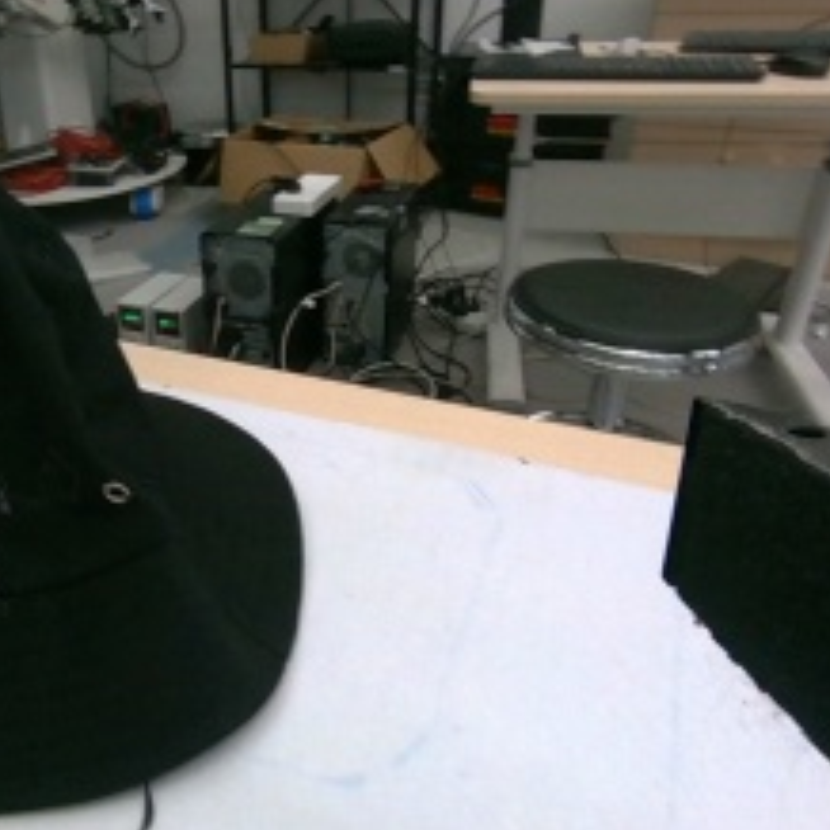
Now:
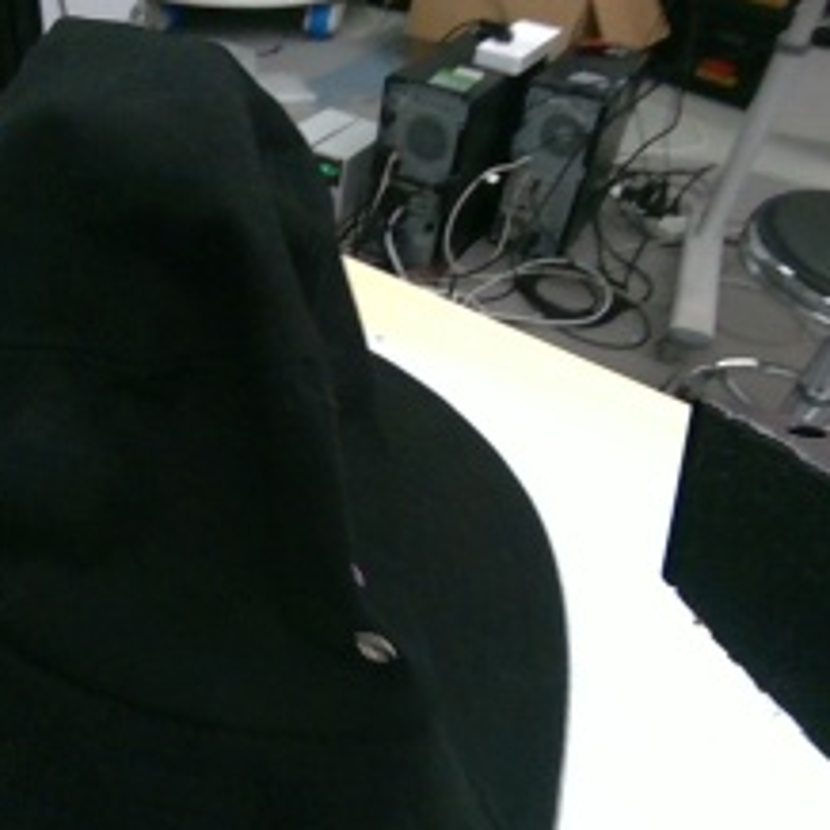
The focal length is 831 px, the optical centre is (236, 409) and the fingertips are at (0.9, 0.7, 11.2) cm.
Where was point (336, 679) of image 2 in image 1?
[100, 529]
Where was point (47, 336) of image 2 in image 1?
out of view
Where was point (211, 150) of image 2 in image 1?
out of view
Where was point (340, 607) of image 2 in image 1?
[89, 470]
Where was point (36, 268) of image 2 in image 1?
out of view
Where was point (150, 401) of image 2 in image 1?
out of view
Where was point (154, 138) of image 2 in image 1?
out of view
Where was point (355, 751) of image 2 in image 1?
[125, 578]
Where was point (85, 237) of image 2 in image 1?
out of view
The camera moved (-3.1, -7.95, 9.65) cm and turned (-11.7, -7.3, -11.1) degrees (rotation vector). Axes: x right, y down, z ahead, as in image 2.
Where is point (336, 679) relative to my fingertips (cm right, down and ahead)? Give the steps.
In image 1: (100, 529)
Lens distortion: small
Corrected for the turn = (100, 529) rotated by (11.7, 7.3, 11.1) degrees = (203, 341)
Shift in y = 341 - 679 = -338 px
Pixels from centre = 341 - 409 = -68 px
Depth = (focal length * move down - pixels from centre * move ahead) / shift = (831 * (-7.95) - (-68) * 9.65) / (-338) = (-6606.45 - (-656.2)) / (-338) = -5950.25 / (-338) = 17.6 cm
Right of the camera = (x - centre x) * depth / focal length = (336 - 236) * 17.6 / 831 = 2.1 cm
Down from the camera = (y - centre y) * depth / focal length = (679 - 409) * 17.6 / 831 = 5.7 cm
From the fingertips = (right, down, depth) - fingertips = (2.1, 5.7, 17.6) - (0.9, 0.7, 11.2) = (1.2, 5.0, 6.4) cm
Between the fingers? no
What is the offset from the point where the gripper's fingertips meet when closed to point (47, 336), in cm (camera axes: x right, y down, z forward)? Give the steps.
In image 1: out of view, so can't triangulate
Depth by eye: about 19.0 cm
Right of the camera = (x - centre x) * depth / focal length = (47 - 236) * 19.0 / 831 = -4.3 cm
Down from the camera = (y - centre y) * depth / focal length = (336 - 409) * 19.0 / 831 = -1.7 cm
From the fingertips = (right, down, depth) - fingertips = (-4.3, -1.7, 19.0) - (0.9, 0.7, 11.2) = (-5.2, -2.4, 7.8) cm
Between the fingers? no
